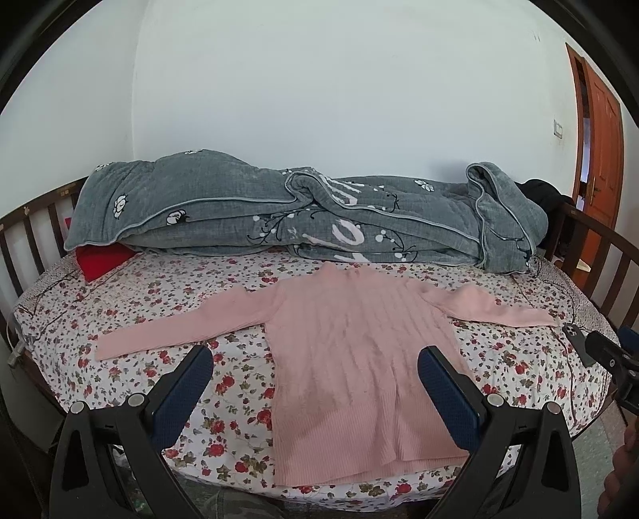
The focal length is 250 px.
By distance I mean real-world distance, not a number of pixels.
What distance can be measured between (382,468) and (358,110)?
3.517 ft

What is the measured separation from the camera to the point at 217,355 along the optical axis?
0.383 meters

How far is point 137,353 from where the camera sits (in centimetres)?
36.0

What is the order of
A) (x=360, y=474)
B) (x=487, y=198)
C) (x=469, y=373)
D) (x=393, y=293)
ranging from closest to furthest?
(x=360, y=474), (x=469, y=373), (x=393, y=293), (x=487, y=198)

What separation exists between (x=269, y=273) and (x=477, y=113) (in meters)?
1.116

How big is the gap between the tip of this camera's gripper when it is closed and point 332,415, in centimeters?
23.3

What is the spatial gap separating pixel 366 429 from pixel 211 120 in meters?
1.148

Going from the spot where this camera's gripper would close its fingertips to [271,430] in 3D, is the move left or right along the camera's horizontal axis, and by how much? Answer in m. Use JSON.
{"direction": "left", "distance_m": 0.060}

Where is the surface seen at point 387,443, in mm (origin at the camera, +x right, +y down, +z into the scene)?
(98, 225, 267)

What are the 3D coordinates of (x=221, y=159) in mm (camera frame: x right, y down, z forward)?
(-316, -395, 718)

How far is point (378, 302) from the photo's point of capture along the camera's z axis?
20.82 inches

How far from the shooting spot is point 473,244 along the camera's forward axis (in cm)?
66.7

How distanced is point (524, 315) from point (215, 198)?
90.1 centimetres

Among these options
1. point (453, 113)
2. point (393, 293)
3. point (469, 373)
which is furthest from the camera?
point (453, 113)

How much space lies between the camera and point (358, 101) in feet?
2.554

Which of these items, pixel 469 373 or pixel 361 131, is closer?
pixel 469 373

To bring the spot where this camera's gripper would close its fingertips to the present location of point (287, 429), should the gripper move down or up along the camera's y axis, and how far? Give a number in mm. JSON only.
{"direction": "down", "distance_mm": 171}

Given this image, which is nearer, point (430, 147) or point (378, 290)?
point (378, 290)

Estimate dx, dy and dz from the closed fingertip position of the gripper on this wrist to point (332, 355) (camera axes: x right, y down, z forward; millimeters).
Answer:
(29, 94, 262)

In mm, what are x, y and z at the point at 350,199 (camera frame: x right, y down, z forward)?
(112, -250, 757)

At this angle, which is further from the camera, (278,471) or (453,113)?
(453,113)

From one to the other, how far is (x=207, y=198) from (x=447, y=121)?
0.981 m

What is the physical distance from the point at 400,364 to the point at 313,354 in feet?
0.477

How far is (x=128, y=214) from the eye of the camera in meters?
0.593

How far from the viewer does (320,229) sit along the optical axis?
0.678 metres

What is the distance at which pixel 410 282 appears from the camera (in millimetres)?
619

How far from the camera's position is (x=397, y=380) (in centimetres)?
34.2
